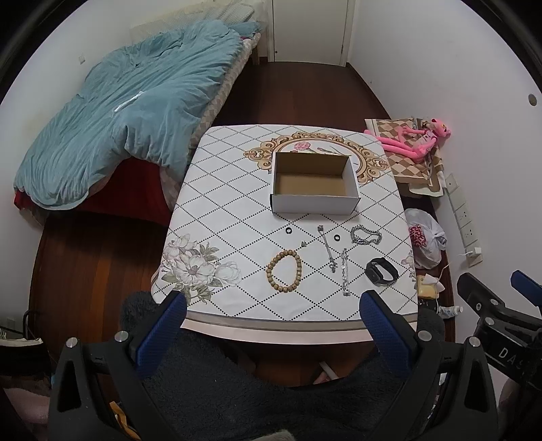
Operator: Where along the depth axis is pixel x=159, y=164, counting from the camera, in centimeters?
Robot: 48.7 cm from the camera.
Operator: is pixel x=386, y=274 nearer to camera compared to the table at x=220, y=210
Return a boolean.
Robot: true
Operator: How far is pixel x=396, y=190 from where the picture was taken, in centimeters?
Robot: Maybe 48.3 cm.
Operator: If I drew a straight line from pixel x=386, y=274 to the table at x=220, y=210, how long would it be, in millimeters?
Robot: Best guess: 394 mm.
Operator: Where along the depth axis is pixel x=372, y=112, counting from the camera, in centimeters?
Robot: It's about 138.6 cm away.
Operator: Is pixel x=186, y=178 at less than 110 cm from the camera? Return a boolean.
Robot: true
